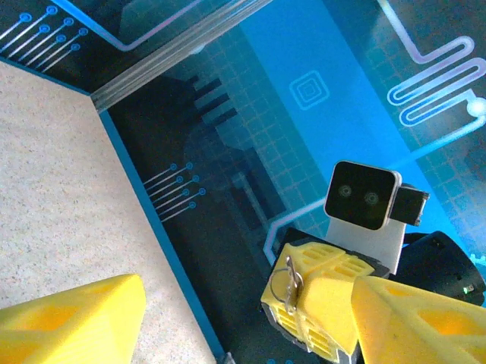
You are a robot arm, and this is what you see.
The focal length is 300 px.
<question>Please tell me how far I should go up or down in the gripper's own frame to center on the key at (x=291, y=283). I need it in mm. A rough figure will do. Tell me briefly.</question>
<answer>You'd move 23 mm down.</answer>
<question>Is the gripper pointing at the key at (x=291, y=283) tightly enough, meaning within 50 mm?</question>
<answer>yep</answer>
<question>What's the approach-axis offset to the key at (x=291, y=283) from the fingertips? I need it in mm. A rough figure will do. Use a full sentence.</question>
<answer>The key at (x=291, y=283) lies ahead of the gripper tips, along the gripper axis, by 26 mm.</answer>
